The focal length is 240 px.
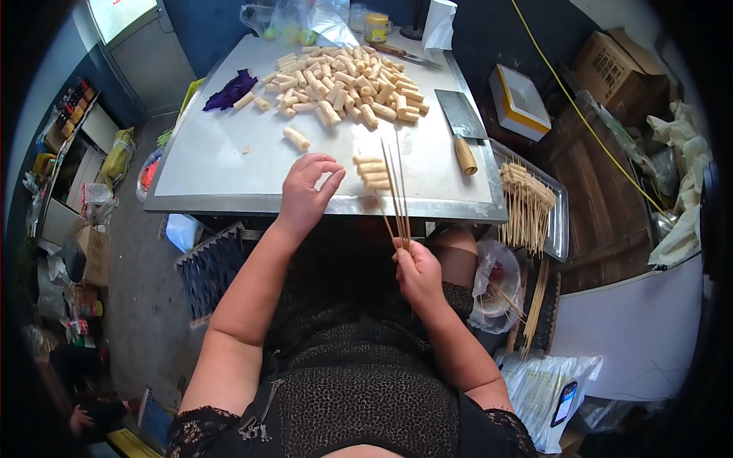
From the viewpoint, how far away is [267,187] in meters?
0.43

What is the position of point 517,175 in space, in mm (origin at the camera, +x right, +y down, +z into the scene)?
(472, -141, 598)

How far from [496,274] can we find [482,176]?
0.44 metres

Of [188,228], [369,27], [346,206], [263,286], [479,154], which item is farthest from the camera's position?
[188,228]

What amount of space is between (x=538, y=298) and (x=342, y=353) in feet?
2.40

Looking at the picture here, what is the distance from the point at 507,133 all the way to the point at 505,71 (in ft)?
1.30

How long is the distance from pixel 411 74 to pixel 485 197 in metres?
0.41

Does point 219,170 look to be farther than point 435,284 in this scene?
Yes

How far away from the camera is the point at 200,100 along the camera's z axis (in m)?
0.52

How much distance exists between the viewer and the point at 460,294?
1.414 feet

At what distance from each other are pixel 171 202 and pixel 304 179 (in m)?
0.38

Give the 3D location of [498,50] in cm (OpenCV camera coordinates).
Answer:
(62.8, -79.5, 73.9)

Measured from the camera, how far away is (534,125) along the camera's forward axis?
74.8cm

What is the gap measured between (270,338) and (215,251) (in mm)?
373

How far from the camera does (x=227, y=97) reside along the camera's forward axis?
48.6cm

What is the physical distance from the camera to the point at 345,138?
18.69 inches

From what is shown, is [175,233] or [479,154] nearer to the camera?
[479,154]

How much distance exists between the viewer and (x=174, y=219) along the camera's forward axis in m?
0.63

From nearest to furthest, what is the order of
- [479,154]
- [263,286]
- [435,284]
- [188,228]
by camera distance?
[263,286], [435,284], [479,154], [188,228]

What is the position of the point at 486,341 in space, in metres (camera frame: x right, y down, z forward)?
(0.528, 0.514, 0.806)

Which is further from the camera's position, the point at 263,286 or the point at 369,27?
the point at 369,27

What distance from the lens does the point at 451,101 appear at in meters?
0.53

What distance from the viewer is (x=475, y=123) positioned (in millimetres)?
498
